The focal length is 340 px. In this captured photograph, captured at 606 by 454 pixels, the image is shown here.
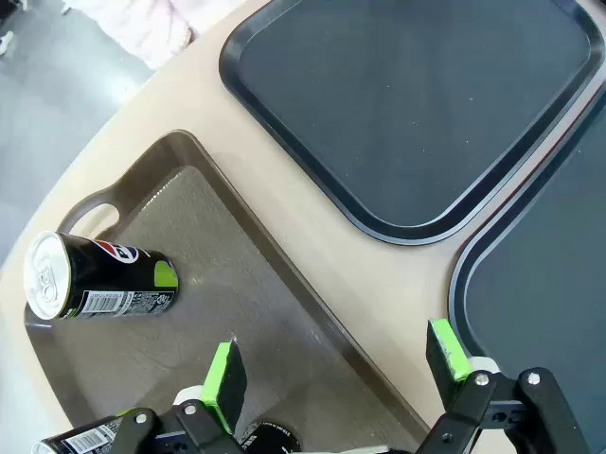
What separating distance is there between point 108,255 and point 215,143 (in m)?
0.134

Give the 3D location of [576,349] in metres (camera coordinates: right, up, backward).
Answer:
(0.210, -0.083, -0.203)

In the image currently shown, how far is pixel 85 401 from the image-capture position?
0.892ft

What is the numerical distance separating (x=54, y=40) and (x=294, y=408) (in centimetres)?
196.1

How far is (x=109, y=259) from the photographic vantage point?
0.613ft

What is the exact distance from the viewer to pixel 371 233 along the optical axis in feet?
0.789

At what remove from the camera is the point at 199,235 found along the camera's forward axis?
265mm

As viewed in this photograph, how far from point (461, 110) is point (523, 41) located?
4.46 inches

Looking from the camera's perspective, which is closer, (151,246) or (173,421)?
(173,421)

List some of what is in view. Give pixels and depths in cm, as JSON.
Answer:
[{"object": "brown tray", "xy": [219, 274], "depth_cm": 25.8}, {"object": "Pepsi can", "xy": [95, 280], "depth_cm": 17.0}]

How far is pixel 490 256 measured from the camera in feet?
0.737

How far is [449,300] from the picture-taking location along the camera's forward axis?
0.226 meters

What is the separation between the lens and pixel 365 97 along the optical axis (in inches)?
9.96

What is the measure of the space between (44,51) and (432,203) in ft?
6.487

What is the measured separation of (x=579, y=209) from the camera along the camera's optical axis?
21.3 centimetres

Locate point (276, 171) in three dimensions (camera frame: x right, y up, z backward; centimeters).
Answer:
(-2.6, 5.7, -26.2)

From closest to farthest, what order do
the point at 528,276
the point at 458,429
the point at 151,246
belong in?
the point at 458,429 < the point at 528,276 < the point at 151,246

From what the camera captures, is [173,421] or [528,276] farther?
[528,276]
